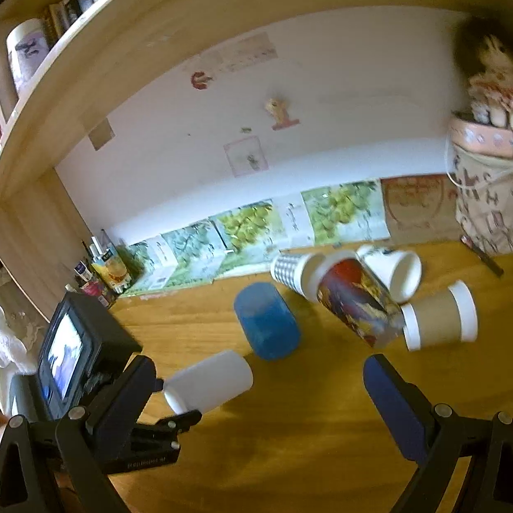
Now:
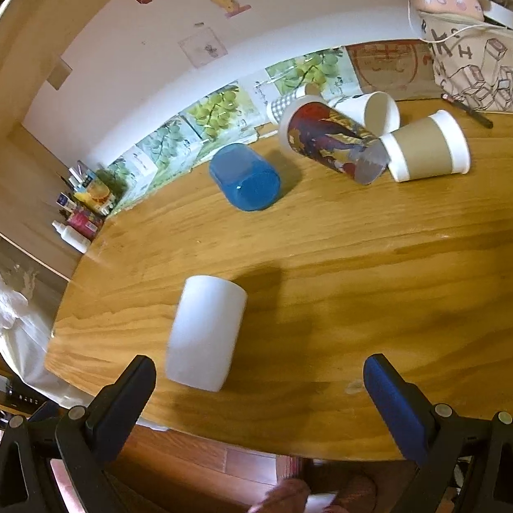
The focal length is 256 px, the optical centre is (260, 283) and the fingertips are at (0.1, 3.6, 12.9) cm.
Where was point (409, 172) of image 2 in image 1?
[421, 343]
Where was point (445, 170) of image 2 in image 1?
[454, 340]
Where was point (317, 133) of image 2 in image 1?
[346, 298]
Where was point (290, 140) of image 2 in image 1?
[319, 295]
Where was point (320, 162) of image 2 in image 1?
[343, 322]
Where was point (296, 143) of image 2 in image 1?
[324, 299]
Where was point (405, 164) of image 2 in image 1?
[419, 336]
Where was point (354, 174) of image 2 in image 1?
[373, 345]
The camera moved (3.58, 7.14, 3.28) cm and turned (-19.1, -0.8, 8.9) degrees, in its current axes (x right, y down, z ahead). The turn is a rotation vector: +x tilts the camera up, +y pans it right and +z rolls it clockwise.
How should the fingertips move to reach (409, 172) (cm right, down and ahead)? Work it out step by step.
In image 1: (421, 343)
Lens distortion: too large to triangulate
Estimated depth ≈ 20.6 cm
Right of the camera ≈ 14.9 cm
Down from the camera ≈ -11.1 cm
Offset = (right, down, depth) − fingertips = (14.9, -11.1, 20.6) − (0.1, 3.6, 12.9) = (14.8, -14.7, 7.7) cm
Would the fingertips close on that exact spot? no
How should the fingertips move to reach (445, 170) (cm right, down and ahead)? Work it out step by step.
In image 1: (454, 340)
Lens distortion: too large to triangulate
Estimated depth ≈ 18.9 cm
Right of the camera ≈ 18.7 cm
Down from the camera ≈ -11.5 cm
Offset = (right, down, depth) − fingertips = (18.7, -11.5, 18.9) − (0.1, 3.6, 12.9) = (18.6, -15.1, 6.0) cm
Would the fingertips close on that exact spot? no
